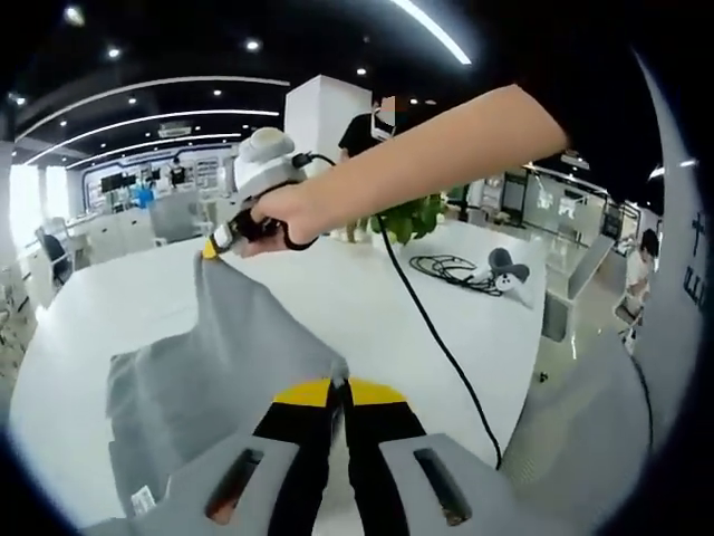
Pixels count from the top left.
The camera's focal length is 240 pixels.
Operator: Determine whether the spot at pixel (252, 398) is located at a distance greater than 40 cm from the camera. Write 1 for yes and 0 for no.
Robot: 0
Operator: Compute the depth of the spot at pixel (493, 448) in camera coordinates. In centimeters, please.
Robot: Roughly 19.0 cm from the viewpoint.
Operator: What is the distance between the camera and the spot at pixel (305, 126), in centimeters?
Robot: 302.3 cm.
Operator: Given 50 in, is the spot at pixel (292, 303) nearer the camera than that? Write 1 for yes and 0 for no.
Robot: 1
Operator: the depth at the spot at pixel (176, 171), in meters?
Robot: Looks like 4.112 m.
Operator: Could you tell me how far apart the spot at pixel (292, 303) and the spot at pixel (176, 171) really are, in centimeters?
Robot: ~590.5 cm
